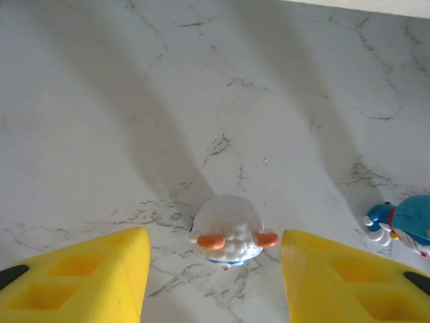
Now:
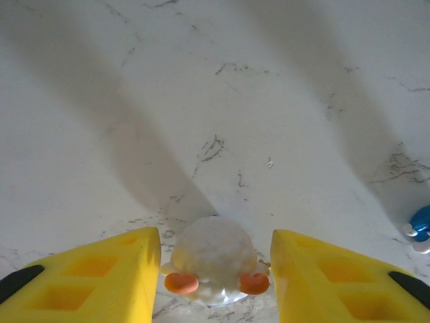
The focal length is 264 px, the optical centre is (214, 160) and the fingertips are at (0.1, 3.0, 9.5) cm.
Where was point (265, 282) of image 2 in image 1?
[275, 236]
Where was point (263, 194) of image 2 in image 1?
[258, 186]
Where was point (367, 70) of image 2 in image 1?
[339, 98]
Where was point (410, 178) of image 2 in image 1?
[366, 183]
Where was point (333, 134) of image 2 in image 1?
[313, 143]
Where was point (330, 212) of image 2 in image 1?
[310, 205]
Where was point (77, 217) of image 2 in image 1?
[91, 196]
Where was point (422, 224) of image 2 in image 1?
[376, 215]
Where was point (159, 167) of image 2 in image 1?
[173, 157]
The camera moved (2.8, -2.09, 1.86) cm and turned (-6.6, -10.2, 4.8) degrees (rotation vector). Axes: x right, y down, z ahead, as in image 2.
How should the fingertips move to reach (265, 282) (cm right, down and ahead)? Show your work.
Same point in image 1: (275, 236)
Lens distortion: small
Corrected for the turn = (275, 236) rotated by (6.6, 10.2, -4.8) degrees = (330, 200)
Disparity in y = 200 - 282 = -82 px
Pixels from centre = 200 - 160 = 40 px
Depth = (focal length * move down - pixels from centre * move ahead) / disparity = (264 * (-2.09) - 40 * 1.86) / (-82) = (-551.76 - 74.4) / (-82) = -626.16 / (-82) = 7.6 cm
Right of the camera = (x - centre x) * depth / focal length = (265 - 214) * 7.6 / 264 = 1.5 cm
Down from the camera = (y - centre y) * depth / focal length = (282 - 160) * 7.6 / 264 = 3.5 cm
Offset = (right, down, depth) - fingertips = (1.5, 3.5, 7.6) - (0.1, 3.0, 9.5) = (1.4, 0.5, -1.9) cm
Between the fingers? yes
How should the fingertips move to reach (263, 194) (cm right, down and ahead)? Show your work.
Same point in image 1: (258, 186)
Lens distortion: small
Corrected for the turn = (258, 186) rotated by (6.6, 10.2, -4.8) degrees = (309, 150)
Disparity in x = 309 - 263 = 46 px
Pixels from centre = 309 - 214 = 95 px
Depth = (focal length * move right - pixels from centre * move ahead) / disparity = (264 * 2.8 - 95 * 1.86) / 46 = (739.2 - 176.7) / 46 = 562.5 / 46 = 12.2 cm
Right of the camera = (x - centre x) * depth / focal length = (263 - 214) * 12.2 / 264 = 2.3 cm
Down from the camera = (y - centre y) * depth / focal length = (194 - 160) * 12.2 / 264 = 1.6 cm
Offset = (right, down, depth) - fingertips = (2.3, 1.6, 12.2) - (0.1, 3.0, 9.5) = (2.2, -1.4, 2.7) cm
Between the fingers? no
